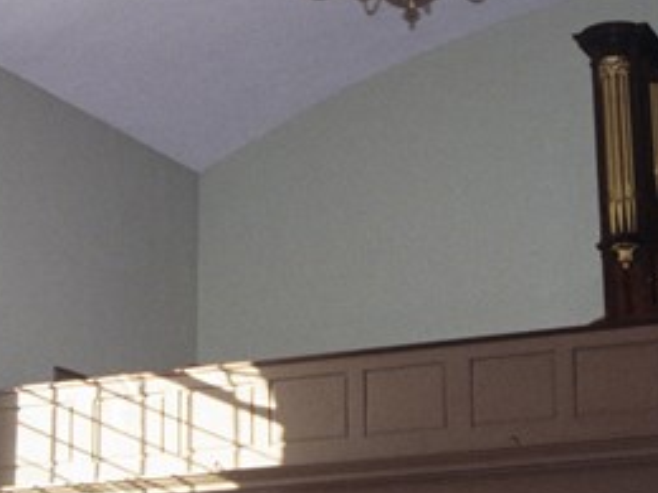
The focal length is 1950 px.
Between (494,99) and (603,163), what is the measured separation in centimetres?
346

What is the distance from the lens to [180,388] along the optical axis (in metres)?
14.6

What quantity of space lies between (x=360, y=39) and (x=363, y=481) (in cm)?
575

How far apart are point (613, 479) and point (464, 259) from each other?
17.8ft

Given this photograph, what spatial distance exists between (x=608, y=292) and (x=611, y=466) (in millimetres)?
2117

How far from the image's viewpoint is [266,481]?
14.0 meters

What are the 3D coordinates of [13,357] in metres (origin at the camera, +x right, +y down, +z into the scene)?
(-2.61, 0.92, 16.16)

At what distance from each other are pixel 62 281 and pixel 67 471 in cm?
248

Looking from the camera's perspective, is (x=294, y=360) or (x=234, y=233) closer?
(x=294, y=360)

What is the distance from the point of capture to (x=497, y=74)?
1840 centimetres

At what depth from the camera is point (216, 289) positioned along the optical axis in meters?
19.1

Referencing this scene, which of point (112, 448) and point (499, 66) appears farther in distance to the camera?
point (499, 66)

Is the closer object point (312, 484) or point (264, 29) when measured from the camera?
point (312, 484)

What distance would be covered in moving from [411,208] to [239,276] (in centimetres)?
187

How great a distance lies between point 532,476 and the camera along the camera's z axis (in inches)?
522

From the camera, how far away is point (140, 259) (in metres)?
18.2

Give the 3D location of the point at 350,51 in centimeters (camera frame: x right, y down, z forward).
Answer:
(20, -183, 1838)

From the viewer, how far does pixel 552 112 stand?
59.3 ft

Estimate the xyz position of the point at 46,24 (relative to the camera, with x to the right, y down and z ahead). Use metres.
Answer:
(-2.33, -1.83, 16.20)

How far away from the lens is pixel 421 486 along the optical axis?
13642 millimetres

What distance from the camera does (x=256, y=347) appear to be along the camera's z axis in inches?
736
